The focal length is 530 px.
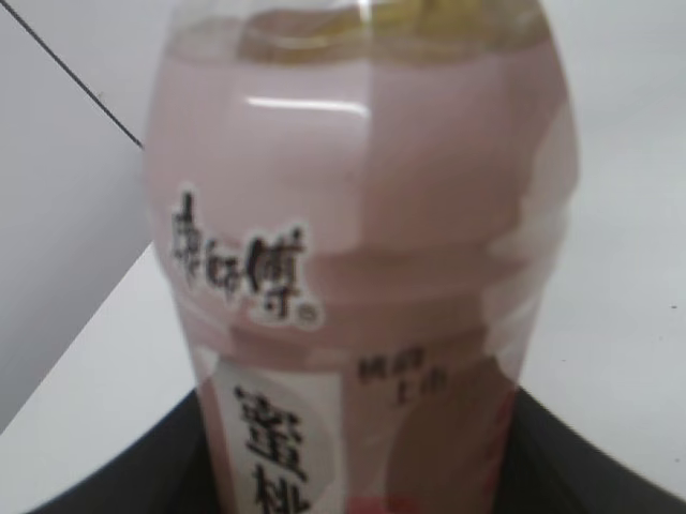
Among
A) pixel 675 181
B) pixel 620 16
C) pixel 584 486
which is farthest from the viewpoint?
pixel 620 16

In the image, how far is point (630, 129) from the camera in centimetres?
23.9

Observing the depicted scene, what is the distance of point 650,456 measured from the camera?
0.15 metres

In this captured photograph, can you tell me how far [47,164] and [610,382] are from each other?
1.420 ft

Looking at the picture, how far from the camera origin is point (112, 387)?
293 millimetres

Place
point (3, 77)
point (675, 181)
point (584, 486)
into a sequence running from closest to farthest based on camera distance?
point (584, 486)
point (675, 181)
point (3, 77)

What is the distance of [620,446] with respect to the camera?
159 millimetres

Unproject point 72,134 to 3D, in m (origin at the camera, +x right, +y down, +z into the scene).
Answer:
(-0.228, -0.089, 0.447)

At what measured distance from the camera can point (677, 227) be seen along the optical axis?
0.20 metres

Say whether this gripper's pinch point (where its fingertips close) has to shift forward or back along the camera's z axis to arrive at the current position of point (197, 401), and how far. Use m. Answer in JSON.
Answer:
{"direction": "back", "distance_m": 0.023}

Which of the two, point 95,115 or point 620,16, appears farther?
point 95,115

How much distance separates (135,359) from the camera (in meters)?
0.30

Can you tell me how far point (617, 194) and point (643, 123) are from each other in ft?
0.14

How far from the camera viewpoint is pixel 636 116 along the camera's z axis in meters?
0.24

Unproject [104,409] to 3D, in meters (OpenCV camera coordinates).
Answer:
(-0.127, 0.091, 0.283)

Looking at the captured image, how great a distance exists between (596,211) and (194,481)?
19.6cm

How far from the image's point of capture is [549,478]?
7.4 cm

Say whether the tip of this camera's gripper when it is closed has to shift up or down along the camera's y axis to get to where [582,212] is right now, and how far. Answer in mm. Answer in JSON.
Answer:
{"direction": "up", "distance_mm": 47}

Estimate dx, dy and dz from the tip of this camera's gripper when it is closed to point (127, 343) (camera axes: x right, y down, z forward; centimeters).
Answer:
(-13.0, 2.6, 19.3)

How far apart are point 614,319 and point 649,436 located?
0.137 ft

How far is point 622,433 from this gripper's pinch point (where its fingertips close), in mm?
94

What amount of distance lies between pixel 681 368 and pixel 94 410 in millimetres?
273

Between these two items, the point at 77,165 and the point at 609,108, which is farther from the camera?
the point at 77,165

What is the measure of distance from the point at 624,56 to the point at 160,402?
0.29 m

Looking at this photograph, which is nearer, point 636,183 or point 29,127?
point 636,183

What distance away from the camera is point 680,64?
0.821ft

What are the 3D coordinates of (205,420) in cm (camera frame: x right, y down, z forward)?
(-2.3, 3.1, 9.0)
